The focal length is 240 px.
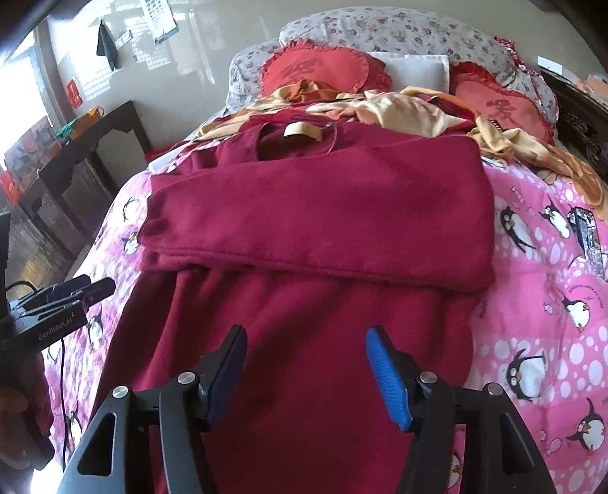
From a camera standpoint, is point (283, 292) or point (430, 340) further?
point (283, 292)

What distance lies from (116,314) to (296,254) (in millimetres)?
238

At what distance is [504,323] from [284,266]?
19.8 centimetres

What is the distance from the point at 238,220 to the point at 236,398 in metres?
0.159

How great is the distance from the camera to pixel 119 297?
237 millimetres

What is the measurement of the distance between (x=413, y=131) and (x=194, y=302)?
1.155ft

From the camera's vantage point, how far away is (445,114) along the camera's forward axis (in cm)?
28.8

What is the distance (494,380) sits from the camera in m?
0.120

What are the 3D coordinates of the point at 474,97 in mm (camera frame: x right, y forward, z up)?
(528, 503, 487)

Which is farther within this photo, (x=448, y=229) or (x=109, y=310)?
(x=109, y=310)

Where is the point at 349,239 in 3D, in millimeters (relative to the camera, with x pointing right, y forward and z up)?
(37, 195, 6)

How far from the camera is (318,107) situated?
377mm

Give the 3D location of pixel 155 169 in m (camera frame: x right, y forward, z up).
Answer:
(-0.282, 0.381, 0.155)

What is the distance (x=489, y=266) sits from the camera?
5.85 inches

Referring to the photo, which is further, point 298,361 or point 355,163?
point 355,163

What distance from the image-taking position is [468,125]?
0.939 feet

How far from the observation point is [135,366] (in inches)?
6.77

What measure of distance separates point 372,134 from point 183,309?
0.894ft

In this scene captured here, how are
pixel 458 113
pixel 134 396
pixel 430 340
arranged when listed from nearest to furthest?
pixel 134 396 < pixel 430 340 < pixel 458 113

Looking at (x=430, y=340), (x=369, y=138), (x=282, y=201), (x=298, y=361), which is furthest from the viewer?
(x=369, y=138)

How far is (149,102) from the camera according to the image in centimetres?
115.2

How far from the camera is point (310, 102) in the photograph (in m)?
0.465

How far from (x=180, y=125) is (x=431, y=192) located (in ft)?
5.350
